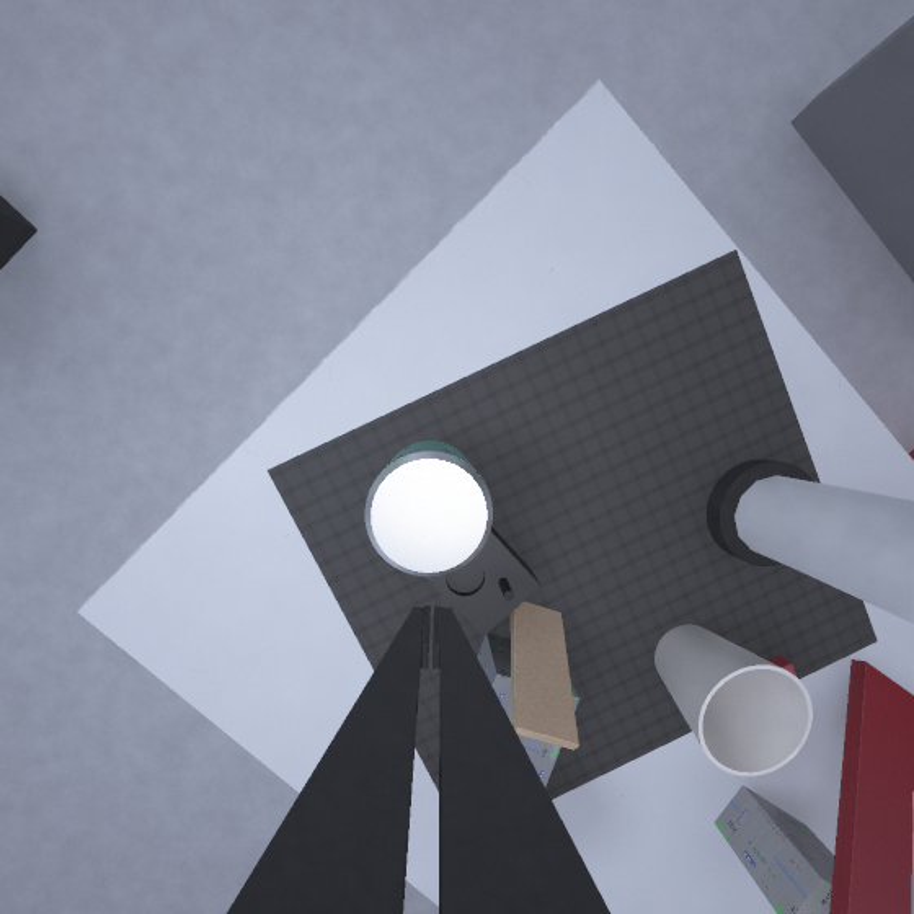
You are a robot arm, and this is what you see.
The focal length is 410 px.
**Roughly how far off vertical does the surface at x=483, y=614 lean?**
90 deg

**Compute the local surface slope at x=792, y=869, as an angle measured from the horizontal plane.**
90 deg

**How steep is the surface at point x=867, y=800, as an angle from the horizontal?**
27 deg

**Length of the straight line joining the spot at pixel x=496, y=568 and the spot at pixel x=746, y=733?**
236 mm

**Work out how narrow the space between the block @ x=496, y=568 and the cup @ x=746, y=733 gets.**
131 mm

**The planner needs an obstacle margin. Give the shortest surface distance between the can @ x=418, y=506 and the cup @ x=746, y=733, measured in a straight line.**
201 mm

